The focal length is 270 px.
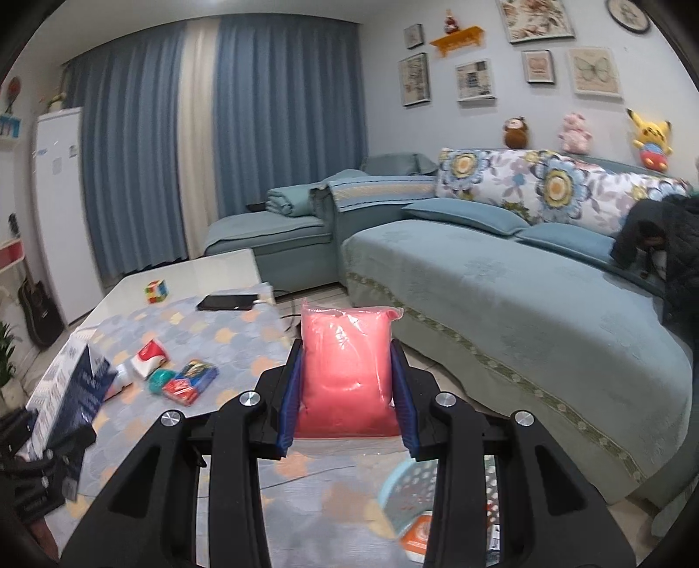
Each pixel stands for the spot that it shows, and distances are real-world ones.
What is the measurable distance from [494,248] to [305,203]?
1.163 meters

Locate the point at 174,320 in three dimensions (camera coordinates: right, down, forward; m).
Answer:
(-0.439, 0.092, 0.571)

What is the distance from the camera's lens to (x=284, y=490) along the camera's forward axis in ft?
0.721

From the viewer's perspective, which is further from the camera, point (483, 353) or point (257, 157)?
point (257, 157)

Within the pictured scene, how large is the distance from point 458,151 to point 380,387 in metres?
1.579

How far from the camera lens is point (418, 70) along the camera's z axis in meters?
1.573

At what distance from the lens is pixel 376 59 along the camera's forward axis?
6.341 feet

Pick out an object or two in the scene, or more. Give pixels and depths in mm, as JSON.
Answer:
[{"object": "pink plastic packet", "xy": [345, 372], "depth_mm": 103}]

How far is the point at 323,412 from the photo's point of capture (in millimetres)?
96

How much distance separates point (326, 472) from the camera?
0.797ft

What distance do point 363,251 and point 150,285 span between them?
88.3 cm

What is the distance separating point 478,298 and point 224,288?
751 millimetres

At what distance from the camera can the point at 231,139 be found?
1.945 meters

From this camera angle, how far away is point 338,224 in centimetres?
137.3

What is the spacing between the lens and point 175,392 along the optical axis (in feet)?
1.086

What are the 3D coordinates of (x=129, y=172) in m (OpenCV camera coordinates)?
(-1.859, -0.943, 1.566)

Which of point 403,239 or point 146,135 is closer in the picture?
point 403,239

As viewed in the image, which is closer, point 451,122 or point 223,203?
point 451,122
